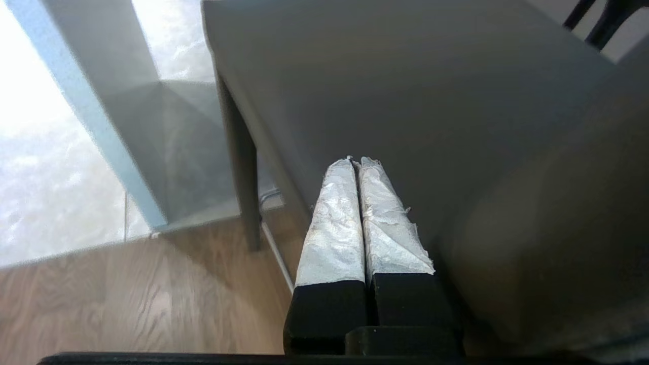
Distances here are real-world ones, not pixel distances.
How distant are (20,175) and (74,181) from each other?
14.1cm

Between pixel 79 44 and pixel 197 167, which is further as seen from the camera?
pixel 197 167

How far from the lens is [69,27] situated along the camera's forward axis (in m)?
0.44

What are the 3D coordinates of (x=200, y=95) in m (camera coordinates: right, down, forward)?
(-0.437, -0.320, 1.149)

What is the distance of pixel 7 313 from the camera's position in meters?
0.68

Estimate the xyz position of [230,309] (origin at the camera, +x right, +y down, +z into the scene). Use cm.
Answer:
(-21.2, 27.8, 73.3)

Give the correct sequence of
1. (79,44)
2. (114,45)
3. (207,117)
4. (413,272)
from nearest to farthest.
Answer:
(413,272) < (79,44) < (114,45) < (207,117)

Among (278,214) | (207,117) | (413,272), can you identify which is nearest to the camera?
(413,272)

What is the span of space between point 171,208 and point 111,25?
1.441 feet

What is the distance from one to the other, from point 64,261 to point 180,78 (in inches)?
28.44

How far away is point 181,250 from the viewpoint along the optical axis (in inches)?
31.51

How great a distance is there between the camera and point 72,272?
737 mm

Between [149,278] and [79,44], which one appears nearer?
[79,44]

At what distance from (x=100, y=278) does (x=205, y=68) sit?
832 mm

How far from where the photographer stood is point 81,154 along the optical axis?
0.94 metres

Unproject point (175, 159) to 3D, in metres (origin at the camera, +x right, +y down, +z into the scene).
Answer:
(-0.441, -0.079, 0.965)

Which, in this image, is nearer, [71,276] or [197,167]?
[71,276]

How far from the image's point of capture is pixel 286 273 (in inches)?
31.40

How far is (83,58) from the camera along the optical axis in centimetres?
47.8

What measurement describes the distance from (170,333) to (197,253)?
18.8 cm

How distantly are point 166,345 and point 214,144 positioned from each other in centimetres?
57.6

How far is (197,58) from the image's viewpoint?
1.28 meters

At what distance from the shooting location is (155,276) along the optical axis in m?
0.76
